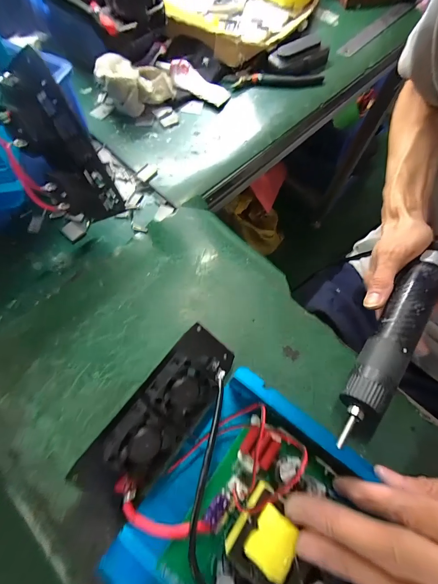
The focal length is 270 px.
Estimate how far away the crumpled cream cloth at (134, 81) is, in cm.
36.6
